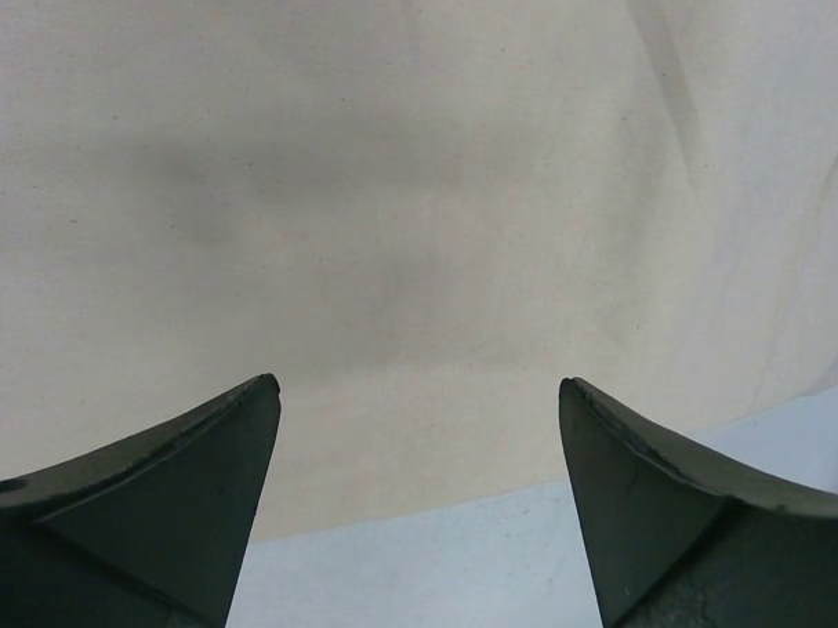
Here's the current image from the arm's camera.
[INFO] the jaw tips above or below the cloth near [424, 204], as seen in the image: Below.
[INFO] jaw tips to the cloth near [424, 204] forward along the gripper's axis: 9.5 cm.
